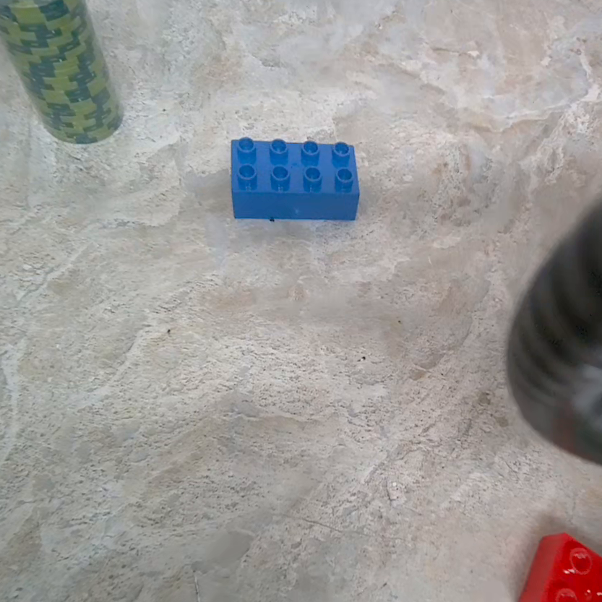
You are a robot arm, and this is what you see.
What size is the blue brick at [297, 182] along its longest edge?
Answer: Roughly 6.0cm at its longest.
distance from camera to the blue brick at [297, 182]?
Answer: Looks like 23.7cm.
